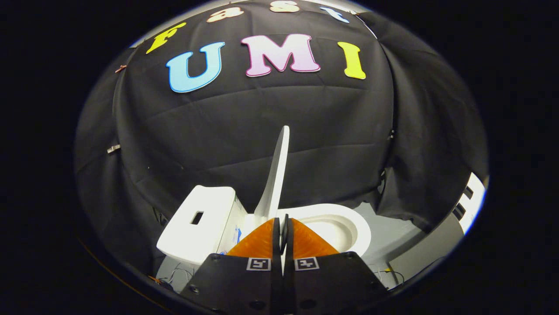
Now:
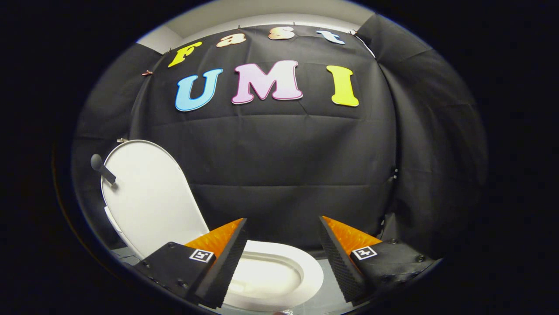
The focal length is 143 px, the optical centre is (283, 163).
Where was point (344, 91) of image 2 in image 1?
[354, 65]
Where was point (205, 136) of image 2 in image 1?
[222, 114]
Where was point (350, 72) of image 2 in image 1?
[358, 49]
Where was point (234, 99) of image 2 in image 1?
[249, 72]
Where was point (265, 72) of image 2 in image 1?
[279, 44]
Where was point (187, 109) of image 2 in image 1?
[189, 89]
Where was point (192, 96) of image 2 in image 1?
[192, 74]
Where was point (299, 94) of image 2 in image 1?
[317, 67]
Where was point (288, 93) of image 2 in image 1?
[306, 66]
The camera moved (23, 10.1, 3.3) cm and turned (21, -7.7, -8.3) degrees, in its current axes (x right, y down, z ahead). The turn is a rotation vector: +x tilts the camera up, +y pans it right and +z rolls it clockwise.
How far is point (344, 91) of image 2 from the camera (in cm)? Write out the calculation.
Match in image 1: (354, 65)
Lens distortion: too large to triangulate
Estimated depth: about 64.2 cm
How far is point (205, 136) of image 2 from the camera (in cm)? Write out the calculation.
Match in image 1: (222, 114)
Lens distortion: too large to triangulate
Estimated depth: about 65.7 cm
